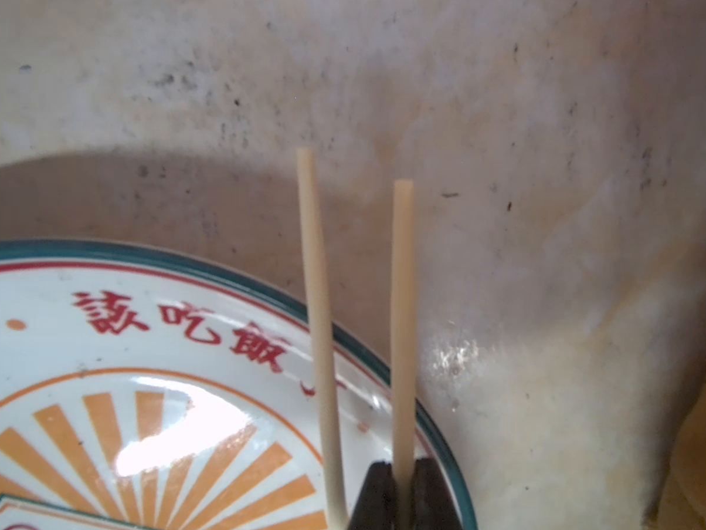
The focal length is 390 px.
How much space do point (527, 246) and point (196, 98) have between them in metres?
0.104

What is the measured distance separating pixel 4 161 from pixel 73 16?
1.53 inches

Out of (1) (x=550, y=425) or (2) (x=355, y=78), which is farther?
(1) (x=550, y=425)

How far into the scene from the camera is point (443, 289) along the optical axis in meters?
0.123

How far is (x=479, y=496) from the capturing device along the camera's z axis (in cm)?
13.8

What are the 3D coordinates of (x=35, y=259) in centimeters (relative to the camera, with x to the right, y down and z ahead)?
(-7.0, -0.1, 9.7)

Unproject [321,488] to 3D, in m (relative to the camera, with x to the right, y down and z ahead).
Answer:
(-0.009, 0.068, 0.130)

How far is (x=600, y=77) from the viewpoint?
0.111 m

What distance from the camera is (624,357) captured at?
0.419ft

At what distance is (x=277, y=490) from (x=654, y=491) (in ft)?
0.465

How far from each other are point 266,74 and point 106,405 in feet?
0.323

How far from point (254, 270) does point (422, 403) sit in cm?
6.7

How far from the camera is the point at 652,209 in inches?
4.65

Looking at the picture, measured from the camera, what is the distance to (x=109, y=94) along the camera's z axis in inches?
4.37

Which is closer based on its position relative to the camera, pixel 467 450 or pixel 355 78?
pixel 355 78

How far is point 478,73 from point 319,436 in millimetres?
112

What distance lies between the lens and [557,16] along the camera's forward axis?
0.108 metres

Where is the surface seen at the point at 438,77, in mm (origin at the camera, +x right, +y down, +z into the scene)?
(25, -50, 111)

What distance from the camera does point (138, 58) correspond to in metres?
0.109

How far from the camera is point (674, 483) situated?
11.6cm
